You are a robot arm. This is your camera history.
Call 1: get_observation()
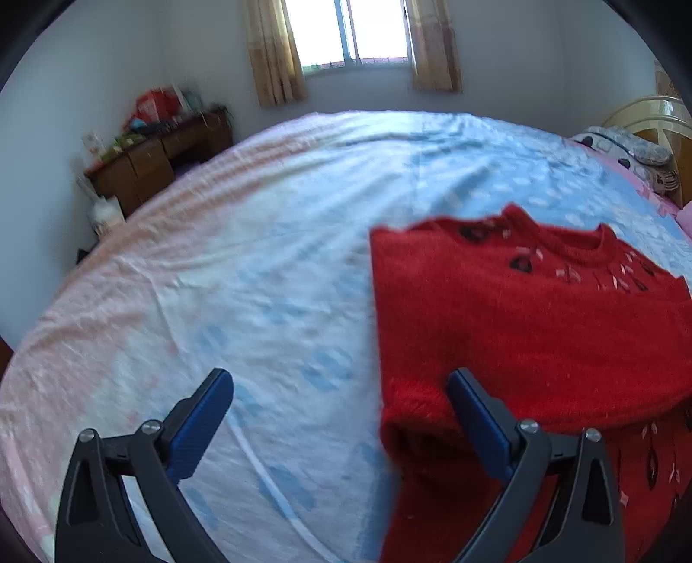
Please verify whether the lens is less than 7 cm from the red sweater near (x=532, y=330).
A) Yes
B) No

B) No

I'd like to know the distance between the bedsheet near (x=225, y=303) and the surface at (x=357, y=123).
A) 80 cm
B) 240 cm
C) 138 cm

A) 80 cm

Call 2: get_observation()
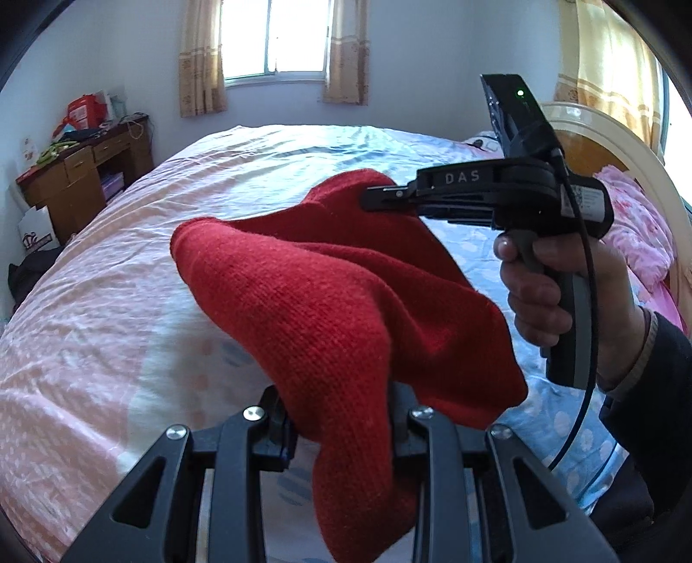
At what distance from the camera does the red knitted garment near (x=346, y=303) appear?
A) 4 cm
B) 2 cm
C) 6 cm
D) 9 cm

D) 9 cm

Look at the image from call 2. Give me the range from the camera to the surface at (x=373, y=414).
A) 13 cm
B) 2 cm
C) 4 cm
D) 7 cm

D) 7 cm

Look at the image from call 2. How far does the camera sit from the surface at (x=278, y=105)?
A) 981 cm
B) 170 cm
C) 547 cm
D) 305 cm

B) 170 cm

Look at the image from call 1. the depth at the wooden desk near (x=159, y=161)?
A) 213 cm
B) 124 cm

B) 124 cm

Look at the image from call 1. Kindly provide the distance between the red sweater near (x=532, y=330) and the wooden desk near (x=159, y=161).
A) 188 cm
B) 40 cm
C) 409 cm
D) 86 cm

A) 188 cm

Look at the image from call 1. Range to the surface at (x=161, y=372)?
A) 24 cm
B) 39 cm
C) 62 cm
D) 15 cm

D) 15 cm

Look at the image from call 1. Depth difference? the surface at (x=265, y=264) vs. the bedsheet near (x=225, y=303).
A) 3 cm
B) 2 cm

A) 3 cm

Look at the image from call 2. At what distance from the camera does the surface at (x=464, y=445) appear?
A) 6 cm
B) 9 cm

A) 6 cm

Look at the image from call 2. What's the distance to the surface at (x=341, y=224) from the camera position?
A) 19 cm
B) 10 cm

A) 19 cm

